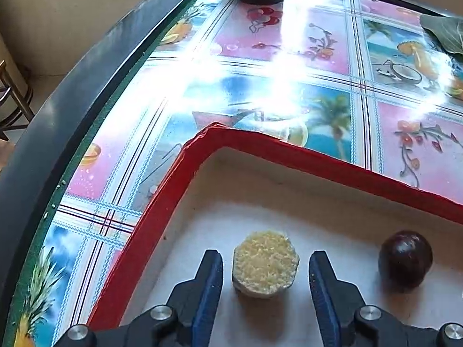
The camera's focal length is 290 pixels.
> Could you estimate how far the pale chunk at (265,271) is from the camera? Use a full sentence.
The depth of the pale chunk at (265,271) is 10.5 centimetres.
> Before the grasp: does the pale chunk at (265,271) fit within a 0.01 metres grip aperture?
No
